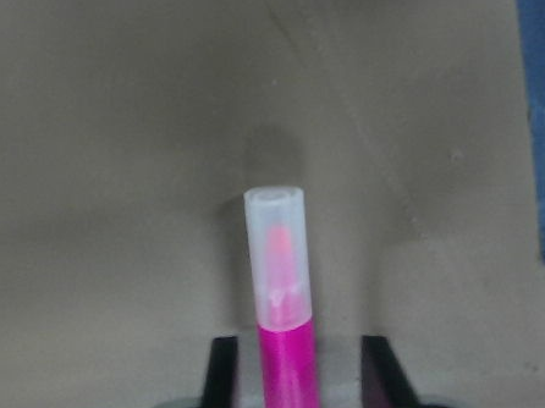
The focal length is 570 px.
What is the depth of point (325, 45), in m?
0.14
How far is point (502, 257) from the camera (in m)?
0.15
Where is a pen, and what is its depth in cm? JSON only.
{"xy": [274, 208], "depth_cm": 14.6}
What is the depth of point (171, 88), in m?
0.15
